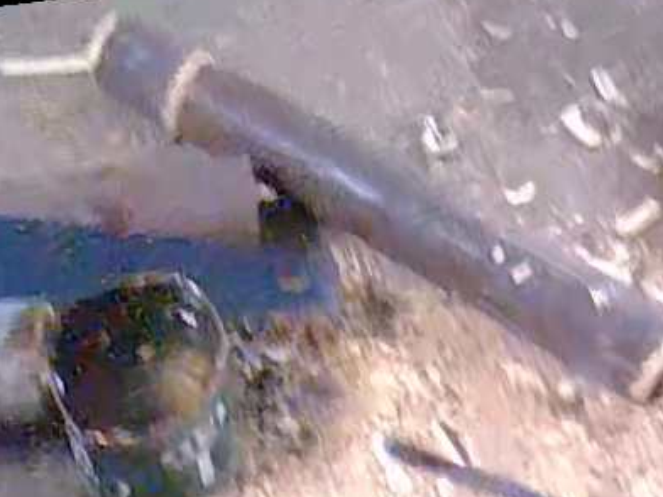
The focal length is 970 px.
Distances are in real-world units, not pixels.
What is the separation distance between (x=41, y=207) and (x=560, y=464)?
0.359 metres

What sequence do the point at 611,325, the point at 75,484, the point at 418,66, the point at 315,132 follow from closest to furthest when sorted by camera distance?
the point at 75,484, the point at 611,325, the point at 315,132, the point at 418,66

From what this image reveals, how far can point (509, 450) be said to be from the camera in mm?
609

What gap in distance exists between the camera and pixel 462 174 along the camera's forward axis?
2.452 ft

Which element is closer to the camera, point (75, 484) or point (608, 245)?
point (75, 484)

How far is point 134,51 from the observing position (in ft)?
2.360

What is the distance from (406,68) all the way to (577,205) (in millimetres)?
185

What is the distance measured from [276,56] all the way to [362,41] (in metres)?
0.075

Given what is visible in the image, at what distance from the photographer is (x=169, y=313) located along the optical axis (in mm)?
562

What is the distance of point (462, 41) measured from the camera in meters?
0.830

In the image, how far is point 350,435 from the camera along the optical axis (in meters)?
0.610

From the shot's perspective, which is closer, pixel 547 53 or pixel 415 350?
pixel 415 350

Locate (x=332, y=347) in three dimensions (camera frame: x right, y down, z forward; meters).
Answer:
(0.000, 0.066, 0.646)

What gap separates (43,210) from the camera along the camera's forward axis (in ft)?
1.943

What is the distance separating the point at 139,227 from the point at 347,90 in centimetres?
24.8

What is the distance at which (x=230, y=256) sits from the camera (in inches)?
25.44

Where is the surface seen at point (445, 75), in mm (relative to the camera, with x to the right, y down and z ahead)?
(94, -143, 804)

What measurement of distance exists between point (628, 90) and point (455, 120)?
0.483 feet

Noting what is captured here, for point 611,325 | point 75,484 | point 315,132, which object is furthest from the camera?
point 315,132

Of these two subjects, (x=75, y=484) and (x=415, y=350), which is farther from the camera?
(x=415, y=350)

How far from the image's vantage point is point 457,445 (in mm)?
609

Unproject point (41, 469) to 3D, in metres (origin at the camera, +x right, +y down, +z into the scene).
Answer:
(-0.156, 0.119, 0.512)

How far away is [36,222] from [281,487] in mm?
221
